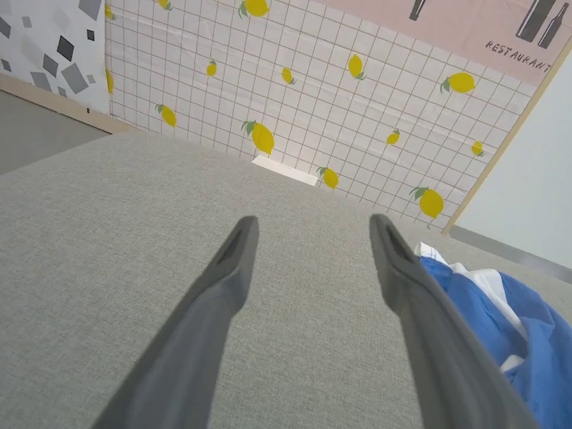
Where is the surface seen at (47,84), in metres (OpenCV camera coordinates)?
(-0.861, -0.468, 1.050)

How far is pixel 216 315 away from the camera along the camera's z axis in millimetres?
77

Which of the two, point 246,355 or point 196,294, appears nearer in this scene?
point 196,294

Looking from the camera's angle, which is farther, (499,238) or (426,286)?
(499,238)

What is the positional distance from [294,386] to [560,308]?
1.248 ft

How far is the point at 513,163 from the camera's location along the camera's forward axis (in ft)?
3.068

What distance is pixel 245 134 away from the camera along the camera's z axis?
37.35 inches

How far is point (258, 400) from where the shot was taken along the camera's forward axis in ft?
0.621

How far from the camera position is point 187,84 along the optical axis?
2.996 feet

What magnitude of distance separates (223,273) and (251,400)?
0.474ft

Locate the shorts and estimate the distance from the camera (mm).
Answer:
(542,351), 210 mm

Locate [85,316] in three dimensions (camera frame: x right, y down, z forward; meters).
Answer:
(-0.138, 0.070, 0.207)

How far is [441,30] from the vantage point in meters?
0.672

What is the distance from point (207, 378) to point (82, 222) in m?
0.267

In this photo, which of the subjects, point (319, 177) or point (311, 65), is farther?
point (319, 177)

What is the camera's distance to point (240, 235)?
0.102 meters

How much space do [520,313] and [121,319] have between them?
331 mm

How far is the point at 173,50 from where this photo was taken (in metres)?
0.870
